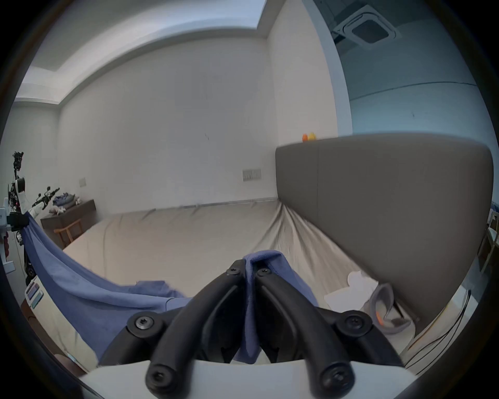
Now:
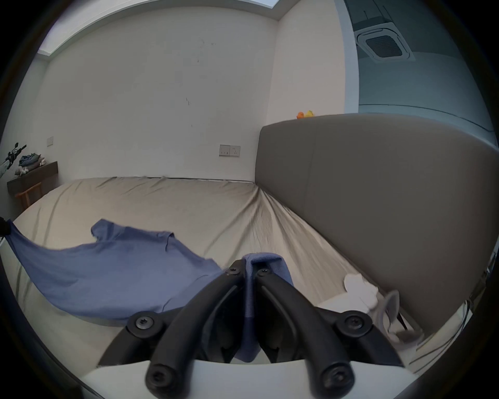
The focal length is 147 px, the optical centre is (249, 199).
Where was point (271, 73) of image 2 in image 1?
[273, 94]
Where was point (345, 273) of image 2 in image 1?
[350, 271]
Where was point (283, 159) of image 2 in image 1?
[297, 178]
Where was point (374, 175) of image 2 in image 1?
[364, 191]
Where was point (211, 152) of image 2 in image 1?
[236, 178]
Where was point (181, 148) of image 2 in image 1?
[209, 179]
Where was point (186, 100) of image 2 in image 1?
[205, 136]
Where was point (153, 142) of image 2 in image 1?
[184, 176]
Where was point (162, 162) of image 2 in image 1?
[195, 192]
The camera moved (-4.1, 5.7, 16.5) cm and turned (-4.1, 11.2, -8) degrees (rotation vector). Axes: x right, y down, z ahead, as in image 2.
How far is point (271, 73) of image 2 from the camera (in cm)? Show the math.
Same point in image 1: (273, 94)
Lens distortion: too large to triangulate
Depth by eye: about 101.7 cm
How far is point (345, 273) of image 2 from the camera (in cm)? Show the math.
Same point in image 1: (350, 271)
Lens distortion: too large to triangulate
Depth by eye: about 35.5 cm
